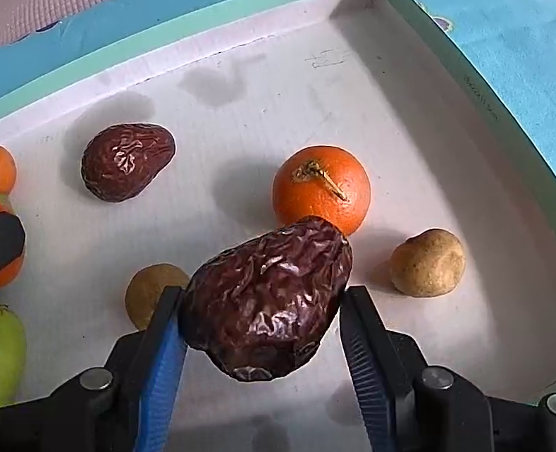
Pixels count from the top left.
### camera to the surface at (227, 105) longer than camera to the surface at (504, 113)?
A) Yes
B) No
A)

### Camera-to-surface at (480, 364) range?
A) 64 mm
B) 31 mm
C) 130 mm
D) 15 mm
C)

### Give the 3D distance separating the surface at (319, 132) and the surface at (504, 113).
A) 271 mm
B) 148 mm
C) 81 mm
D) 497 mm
C)

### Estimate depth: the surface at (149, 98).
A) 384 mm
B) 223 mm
B)

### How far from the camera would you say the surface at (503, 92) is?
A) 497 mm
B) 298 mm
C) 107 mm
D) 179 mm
D)

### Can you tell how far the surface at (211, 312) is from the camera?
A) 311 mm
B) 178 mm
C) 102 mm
C)

